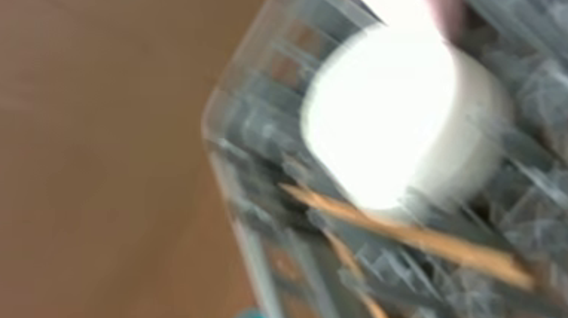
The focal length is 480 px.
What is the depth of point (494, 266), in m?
0.253
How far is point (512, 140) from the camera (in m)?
0.235
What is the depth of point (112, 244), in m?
0.741
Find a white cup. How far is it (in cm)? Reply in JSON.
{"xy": [406, 104], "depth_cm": 25.9}
